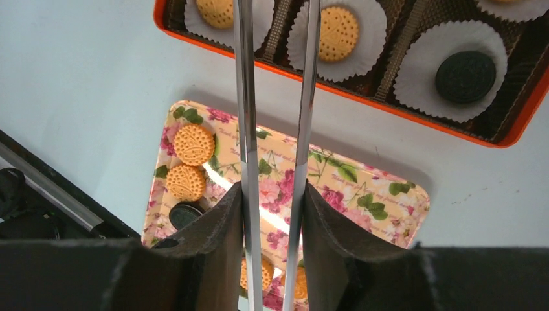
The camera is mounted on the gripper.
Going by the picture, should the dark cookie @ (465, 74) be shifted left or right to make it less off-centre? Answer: left
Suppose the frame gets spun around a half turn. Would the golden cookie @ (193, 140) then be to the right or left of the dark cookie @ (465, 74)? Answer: right
